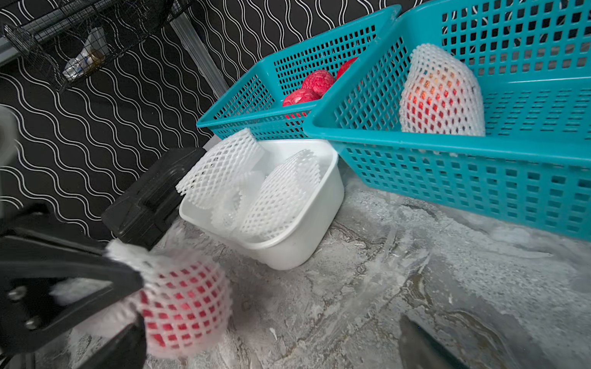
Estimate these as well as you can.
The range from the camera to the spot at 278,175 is 32 centimeters.
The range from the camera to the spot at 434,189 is 25 centimeters.
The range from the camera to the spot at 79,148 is 56 centimeters.
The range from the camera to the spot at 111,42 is 60 centimeters.
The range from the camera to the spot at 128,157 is 64 centimeters.
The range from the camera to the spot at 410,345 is 9 centimeters.
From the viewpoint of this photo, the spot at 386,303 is 23 centimeters away.
